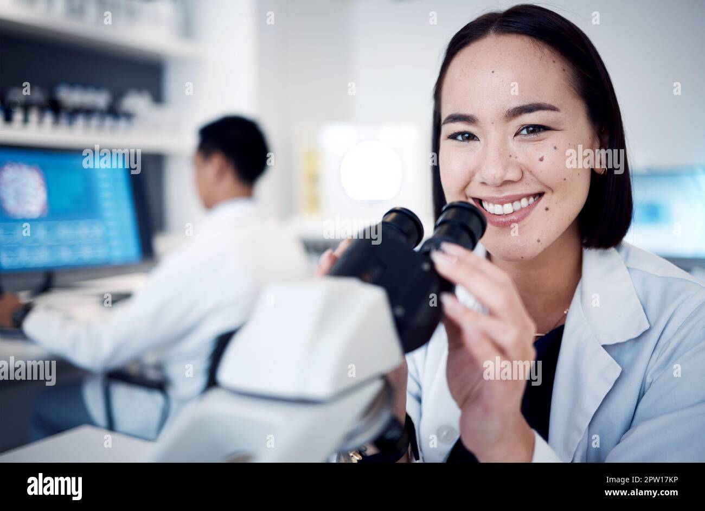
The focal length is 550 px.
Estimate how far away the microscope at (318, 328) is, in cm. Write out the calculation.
Opposite edges: (152, 458), (482, 215)
True span ~ 21.2 cm
Apparent span = sqrt((482 - 152)**2 + (458 - 215)**2) = 410 px
Depth = focal length * true span / apparent span = 550 * 21.2 / 410 = 28.4 cm
